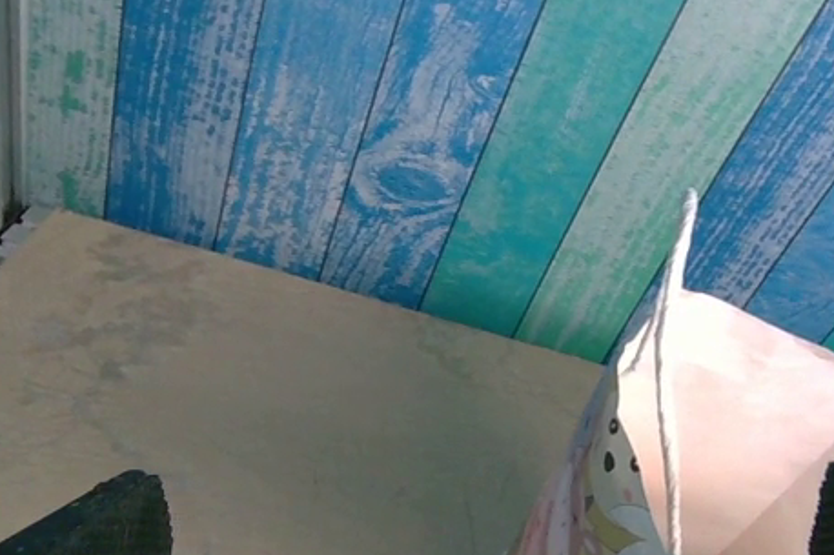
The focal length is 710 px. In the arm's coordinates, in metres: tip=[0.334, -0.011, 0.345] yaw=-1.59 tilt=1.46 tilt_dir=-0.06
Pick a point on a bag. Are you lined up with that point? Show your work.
Bag: pixel (727, 413)
Where the gripper would land if it went straight down: below the image
Offset right in the image ≈ 0.163 m
Offset up in the image ≈ 0.177 m
Image right, in the arm's axes = (cos(yaw), sin(yaw)) = (cos(-1.59), sin(-1.59)) = (-0.019, -1.000)
Image up, in the arm's axes = (-sin(yaw), cos(yaw)) = (1.000, -0.019)
Move = offset right × image right + offset up × image up = 0.163 × (-0.019, -1.000) + 0.177 × (1.000, -0.019) = (0.174, -0.166) m
New position = tip + move = (0.334, -0.011) + (0.174, -0.166) = (0.508, -0.177) m
Distance to move = √(0.174² + (-0.166)²) = 0.240 m
Lined up (within 0.02 m)? 0.240 ≥ 0.02, so no
